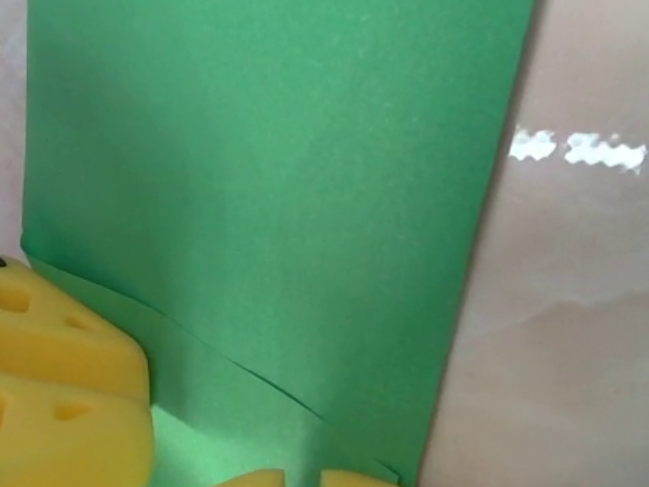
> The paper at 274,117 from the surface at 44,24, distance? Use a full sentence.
Between the paper at 274,117 and the surface at 44,24, the distance is 57 mm.
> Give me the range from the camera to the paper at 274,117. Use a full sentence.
The paper at 274,117 sits 86 mm from the camera.
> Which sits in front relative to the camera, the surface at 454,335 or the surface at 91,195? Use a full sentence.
Between the surface at 454,335 and the surface at 91,195, the one more in the foreground is the surface at 454,335.
